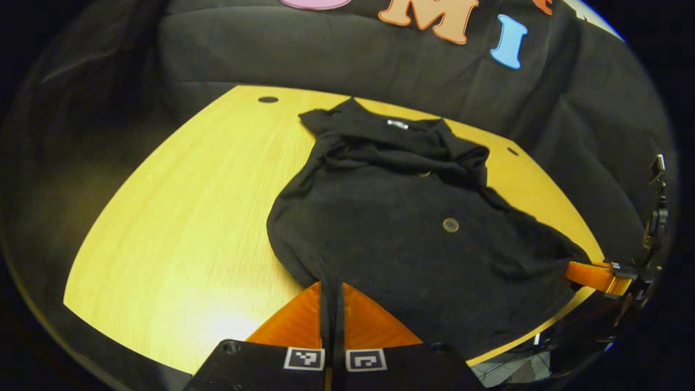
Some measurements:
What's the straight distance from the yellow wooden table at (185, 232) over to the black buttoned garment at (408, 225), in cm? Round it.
26
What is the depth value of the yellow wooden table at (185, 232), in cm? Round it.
20
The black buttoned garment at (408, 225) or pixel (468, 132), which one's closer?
black buttoned garment at (408, 225)
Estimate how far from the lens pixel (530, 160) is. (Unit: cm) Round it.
67
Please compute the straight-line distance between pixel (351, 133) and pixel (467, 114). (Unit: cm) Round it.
68
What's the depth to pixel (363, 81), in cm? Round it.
68
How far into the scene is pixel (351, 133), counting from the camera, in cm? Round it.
34
